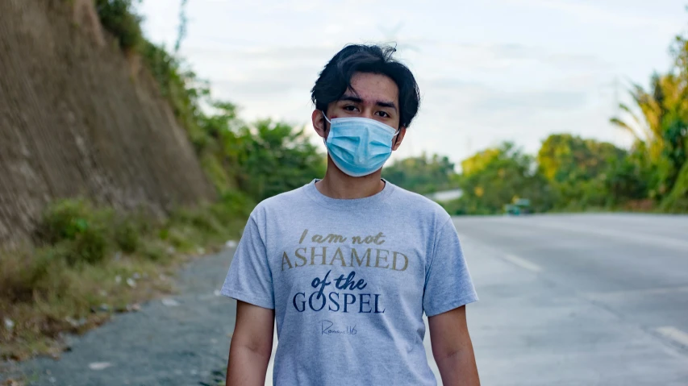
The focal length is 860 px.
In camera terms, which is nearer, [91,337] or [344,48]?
[344,48]

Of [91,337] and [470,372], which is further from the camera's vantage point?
[91,337]

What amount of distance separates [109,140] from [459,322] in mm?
13575

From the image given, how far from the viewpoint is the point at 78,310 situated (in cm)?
770

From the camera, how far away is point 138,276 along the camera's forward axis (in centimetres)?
1027

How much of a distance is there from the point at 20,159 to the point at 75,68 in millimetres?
4670

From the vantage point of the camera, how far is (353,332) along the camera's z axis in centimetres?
255

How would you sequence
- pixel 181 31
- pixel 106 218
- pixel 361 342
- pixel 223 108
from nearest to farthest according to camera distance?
pixel 361 342, pixel 106 218, pixel 181 31, pixel 223 108

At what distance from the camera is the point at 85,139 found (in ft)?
46.0

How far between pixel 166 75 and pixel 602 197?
102 ft

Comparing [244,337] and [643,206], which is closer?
[244,337]

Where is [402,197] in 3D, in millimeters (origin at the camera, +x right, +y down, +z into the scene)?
(186, 13, 2766)

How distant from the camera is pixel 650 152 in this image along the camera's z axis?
44.9m

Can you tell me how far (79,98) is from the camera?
14.5m

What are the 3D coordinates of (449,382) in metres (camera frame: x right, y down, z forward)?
(0.33, 0.60, 2.71)

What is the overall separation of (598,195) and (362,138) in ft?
158

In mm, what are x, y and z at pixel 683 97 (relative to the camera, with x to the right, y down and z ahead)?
(15706, -4440, 39844)

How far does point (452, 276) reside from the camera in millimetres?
2697

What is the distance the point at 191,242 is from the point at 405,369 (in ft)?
43.1

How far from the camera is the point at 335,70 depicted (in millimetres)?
2822

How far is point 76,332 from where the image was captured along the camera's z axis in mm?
7148

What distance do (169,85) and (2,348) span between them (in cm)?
1844

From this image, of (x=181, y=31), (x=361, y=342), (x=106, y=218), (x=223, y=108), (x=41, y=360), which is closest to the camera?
(x=361, y=342)
